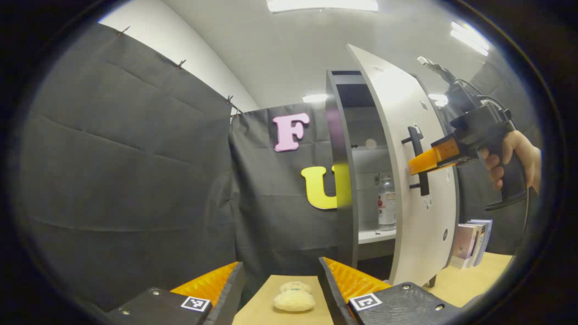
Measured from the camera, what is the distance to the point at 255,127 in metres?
1.486

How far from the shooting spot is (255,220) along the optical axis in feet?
3.603

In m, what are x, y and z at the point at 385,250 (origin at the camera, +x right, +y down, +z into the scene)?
(0.471, 0.466, 0.648)

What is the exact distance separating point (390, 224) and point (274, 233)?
76.0cm

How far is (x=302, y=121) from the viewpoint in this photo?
146.2cm

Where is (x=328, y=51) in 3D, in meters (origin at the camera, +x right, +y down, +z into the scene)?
(0.631, -1.886, 2.106)

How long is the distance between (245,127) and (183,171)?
2.493 feet

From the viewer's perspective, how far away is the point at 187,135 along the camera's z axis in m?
0.942

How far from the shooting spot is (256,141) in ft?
4.631

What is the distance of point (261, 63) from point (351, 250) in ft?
9.567

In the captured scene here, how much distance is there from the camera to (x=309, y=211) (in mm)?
1098

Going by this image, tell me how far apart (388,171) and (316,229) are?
60.1 centimetres

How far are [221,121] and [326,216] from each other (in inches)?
46.19

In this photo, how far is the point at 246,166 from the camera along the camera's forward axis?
1.269 metres

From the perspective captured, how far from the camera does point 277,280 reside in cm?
77.9

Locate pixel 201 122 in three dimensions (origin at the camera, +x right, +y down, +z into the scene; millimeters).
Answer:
(-611, -328, 1110)

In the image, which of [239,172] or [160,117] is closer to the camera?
[160,117]

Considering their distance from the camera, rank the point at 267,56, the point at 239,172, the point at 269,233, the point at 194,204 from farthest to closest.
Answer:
the point at 267,56 → the point at 239,172 → the point at 269,233 → the point at 194,204

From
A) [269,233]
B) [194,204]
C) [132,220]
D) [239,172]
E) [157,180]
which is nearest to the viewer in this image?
[132,220]

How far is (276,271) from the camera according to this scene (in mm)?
958

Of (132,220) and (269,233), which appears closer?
(132,220)

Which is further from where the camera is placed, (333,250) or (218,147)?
(218,147)

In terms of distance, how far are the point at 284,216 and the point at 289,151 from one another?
0.554 metres
